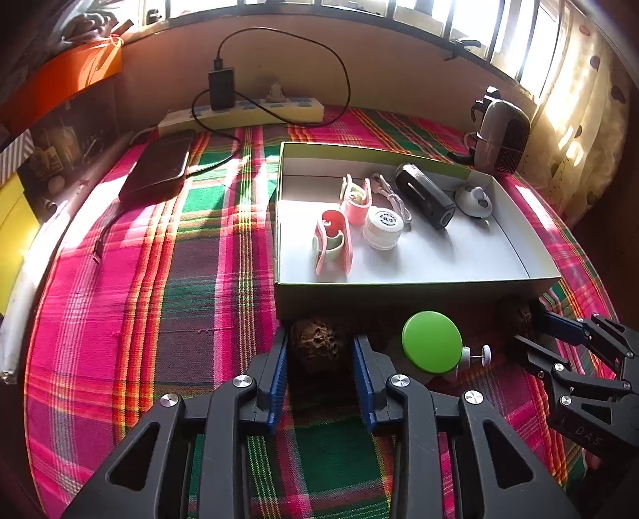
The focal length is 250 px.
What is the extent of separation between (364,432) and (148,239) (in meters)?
0.198

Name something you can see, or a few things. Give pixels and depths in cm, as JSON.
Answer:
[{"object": "brown ball", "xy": [317, 343], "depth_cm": 11.0}]

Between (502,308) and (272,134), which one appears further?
(272,134)

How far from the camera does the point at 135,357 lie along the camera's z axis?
10.8cm

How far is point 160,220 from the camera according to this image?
0.565 feet

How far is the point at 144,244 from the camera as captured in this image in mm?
157

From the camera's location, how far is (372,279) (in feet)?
0.515

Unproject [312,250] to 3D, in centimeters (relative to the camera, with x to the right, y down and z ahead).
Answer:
(-0.5, -1.4, 16.6)

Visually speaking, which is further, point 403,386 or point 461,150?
point 461,150

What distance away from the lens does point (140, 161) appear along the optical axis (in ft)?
0.707

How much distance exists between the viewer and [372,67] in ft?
1.153

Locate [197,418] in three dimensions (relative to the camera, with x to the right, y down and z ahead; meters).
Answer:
(-0.040, 0.049, 0.063)

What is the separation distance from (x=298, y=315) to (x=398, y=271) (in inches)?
3.07

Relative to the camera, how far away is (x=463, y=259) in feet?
0.593

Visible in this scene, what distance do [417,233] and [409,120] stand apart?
15.11 inches

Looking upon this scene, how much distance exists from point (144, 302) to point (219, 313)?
0.055m

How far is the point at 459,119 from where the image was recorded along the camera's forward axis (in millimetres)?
451

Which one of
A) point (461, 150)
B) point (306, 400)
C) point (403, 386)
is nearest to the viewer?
point (403, 386)
